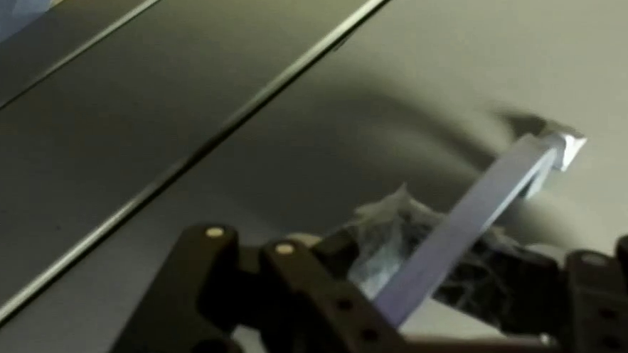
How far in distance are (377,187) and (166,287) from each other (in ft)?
0.34

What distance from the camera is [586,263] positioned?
117 millimetres

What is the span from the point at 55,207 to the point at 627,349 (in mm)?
191

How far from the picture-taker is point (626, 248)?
12.6 centimetres

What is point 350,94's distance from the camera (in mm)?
216

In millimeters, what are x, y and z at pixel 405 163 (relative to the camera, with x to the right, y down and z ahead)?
(34, -5, 197)

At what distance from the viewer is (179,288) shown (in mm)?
106

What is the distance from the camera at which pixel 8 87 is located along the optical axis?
0.773 feet

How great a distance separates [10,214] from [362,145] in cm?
14.1

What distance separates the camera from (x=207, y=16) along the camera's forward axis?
0.25m

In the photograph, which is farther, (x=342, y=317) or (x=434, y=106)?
(x=434, y=106)

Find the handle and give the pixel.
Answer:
(469, 217)

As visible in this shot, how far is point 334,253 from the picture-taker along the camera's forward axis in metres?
0.13

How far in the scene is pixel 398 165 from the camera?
0.645ft

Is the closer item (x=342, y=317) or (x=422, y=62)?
(x=342, y=317)

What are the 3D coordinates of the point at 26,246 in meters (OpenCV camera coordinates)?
(-0.109, 0.027, 0.193)
